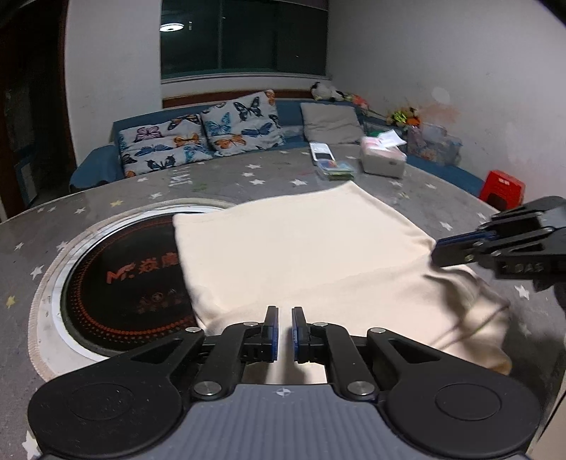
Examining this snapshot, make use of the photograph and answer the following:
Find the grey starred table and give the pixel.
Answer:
(105, 197)

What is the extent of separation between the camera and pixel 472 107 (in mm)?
1478

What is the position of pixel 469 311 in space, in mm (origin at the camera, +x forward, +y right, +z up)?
(188, 165, -57)

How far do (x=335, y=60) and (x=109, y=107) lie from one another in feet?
8.514

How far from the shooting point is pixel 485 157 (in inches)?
60.82

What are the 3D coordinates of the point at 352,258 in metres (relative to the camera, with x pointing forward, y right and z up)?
(0.265, 0.069, -0.010)

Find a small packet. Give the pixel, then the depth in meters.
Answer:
(336, 170), 0.461 meters

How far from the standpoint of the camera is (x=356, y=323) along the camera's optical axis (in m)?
0.181

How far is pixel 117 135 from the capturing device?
1.477 metres

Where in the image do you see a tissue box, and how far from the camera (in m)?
[383,159], 0.482 m

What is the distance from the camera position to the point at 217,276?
0.784 ft

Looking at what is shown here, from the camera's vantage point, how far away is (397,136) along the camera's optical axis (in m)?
0.513

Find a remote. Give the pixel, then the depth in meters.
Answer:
[322, 151], 0.579 meters

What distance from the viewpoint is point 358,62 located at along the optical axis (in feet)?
7.624

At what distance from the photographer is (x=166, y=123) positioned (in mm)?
1588

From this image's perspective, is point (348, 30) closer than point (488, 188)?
No

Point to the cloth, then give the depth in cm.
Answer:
(301, 255), 26.9 cm

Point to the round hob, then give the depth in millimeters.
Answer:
[117, 283], 235 millimeters

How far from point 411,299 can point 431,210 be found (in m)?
0.248

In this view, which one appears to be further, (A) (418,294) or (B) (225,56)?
(B) (225,56)

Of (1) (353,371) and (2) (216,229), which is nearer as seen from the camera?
(1) (353,371)

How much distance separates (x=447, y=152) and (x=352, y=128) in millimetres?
926

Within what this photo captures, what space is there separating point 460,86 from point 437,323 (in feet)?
7.634
